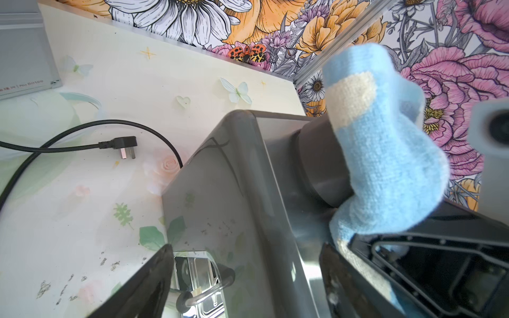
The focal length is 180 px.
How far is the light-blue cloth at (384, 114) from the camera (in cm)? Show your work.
Actual span ≈ 9.3 cm
Opposite edges: (382, 46), (390, 232)
Apparent span = √((390 - 382)² + (232 - 46)²) = 186 px
Depth = focal length · actual span / apparent span = 180 · 9.3 / 186 = 9.0 cm
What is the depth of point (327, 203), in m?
0.143
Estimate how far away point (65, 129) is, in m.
0.290
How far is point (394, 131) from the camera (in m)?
0.087
